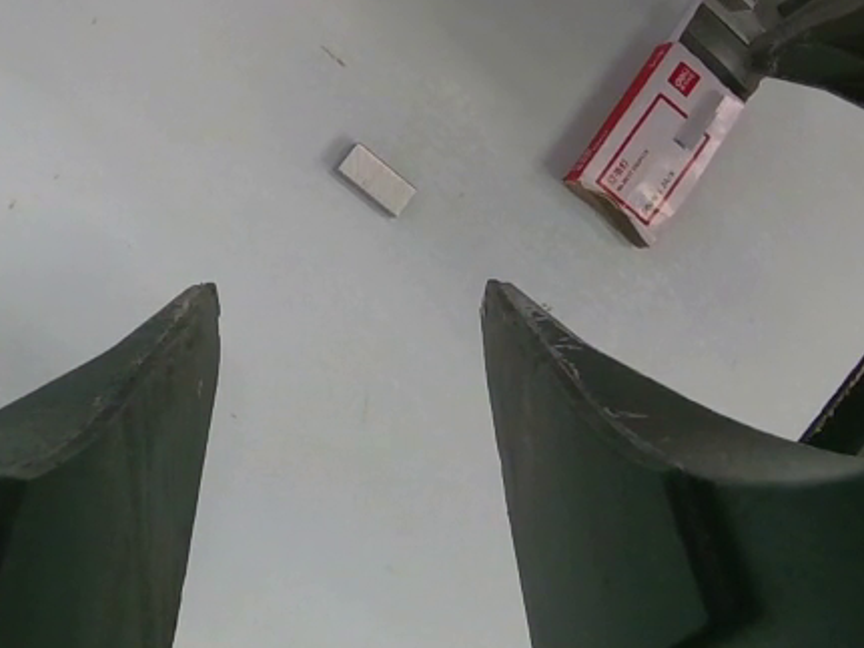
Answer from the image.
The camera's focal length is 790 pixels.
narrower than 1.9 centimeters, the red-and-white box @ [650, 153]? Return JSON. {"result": false}
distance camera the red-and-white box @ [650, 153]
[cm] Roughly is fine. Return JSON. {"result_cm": 29}
